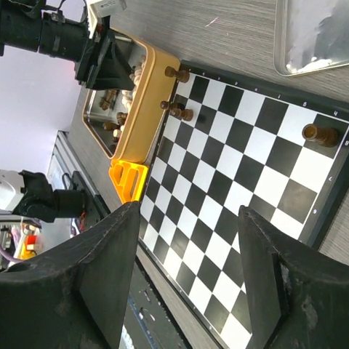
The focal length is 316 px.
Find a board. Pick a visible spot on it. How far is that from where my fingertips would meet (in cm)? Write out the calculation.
Where the fingertips would meet: at (186, 211), depth ~ 14.9 cm
Board: at (247, 167), depth ~ 33.6 cm
Ahead = object depth - fingertip depth = 33.6 - 14.9 = 18.7 cm
Right of the fingertips ~ 6.1 cm
Down from the fingertips ~ -2.5 cm
Straight-line distance = sqrt(ahead**2 + right**2 + down**2) = sqrt(18.7**2 + 6.1**2 + (-2.5)**2) = 19.8 cm
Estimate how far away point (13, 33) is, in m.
0.41
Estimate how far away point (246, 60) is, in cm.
37.0
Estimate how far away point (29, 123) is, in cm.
85.1
